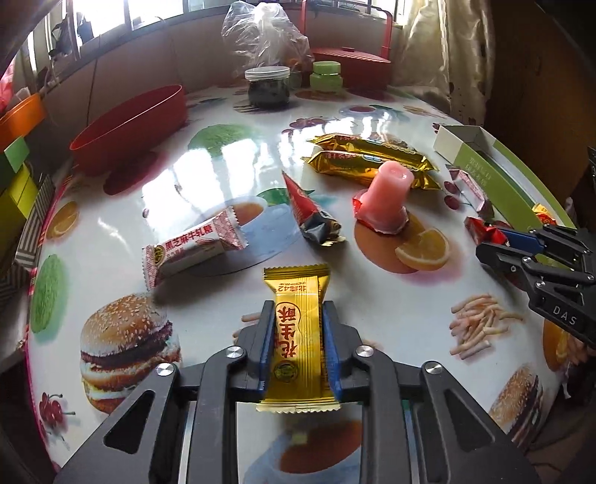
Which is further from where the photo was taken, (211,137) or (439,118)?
(439,118)

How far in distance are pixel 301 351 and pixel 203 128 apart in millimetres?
304

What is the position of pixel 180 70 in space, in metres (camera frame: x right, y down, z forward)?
(-0.271, -0.420, 0.358)

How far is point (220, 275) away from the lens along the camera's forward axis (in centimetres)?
14.3

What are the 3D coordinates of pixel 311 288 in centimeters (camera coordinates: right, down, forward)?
(0.8, 2.0, 11.8)

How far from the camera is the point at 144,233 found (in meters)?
0.16

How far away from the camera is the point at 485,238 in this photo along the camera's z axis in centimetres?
13.8

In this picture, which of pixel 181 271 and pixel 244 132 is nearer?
pixel 181 271

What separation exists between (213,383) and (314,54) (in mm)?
546

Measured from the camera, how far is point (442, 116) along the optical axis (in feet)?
1.10

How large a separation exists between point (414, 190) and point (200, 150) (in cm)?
23.4

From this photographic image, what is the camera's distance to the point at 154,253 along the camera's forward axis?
0.13 m

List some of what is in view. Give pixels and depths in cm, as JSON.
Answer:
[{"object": "yellow bar", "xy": [297, 335], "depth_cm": 10.2}, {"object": "pink-white candy", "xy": [194, 248], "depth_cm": 13.3}, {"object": "pink jelly cup", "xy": [386, 201], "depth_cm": 14.9}, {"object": "red cone packet", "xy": [311, 212], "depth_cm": 13.7}]

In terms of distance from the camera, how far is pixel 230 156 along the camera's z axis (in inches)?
8.65

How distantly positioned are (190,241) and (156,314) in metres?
0.05

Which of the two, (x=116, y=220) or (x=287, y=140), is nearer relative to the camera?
(x=116, y=220)

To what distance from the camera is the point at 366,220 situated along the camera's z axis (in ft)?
0.54

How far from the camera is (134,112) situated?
0.30 metres
